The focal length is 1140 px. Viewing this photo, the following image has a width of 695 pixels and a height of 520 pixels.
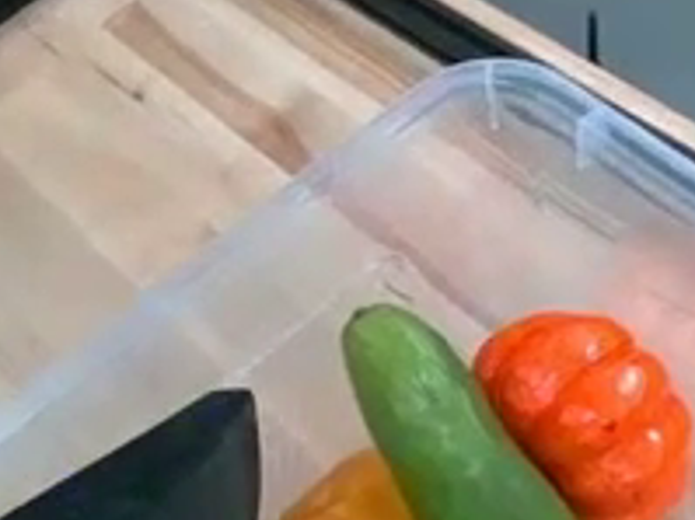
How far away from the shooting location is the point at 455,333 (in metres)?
0.477

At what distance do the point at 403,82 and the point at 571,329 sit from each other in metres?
0.226

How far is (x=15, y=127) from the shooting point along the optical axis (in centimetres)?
61.9

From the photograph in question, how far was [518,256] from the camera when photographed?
1.613 feet

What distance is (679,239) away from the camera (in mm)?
474

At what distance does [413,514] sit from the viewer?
36.8 cm

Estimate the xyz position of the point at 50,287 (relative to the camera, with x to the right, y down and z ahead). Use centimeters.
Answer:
(-13.6, 1.3, 54.7)

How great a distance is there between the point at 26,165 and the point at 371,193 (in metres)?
0.187

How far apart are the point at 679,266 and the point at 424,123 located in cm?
16.6

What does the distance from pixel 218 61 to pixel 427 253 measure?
17.9cm

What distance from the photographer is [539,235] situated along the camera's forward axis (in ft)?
1.624

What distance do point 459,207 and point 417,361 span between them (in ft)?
0.567

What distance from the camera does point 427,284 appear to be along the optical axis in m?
0.495

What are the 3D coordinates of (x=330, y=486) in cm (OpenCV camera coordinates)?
(-0.5, 7.7, 39.2)

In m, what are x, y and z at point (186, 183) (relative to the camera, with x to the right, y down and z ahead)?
(-0.076, -0.038, 0.566)

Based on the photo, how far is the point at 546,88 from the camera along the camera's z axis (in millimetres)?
346

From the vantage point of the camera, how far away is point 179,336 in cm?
51.1

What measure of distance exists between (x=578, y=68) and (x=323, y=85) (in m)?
0.130
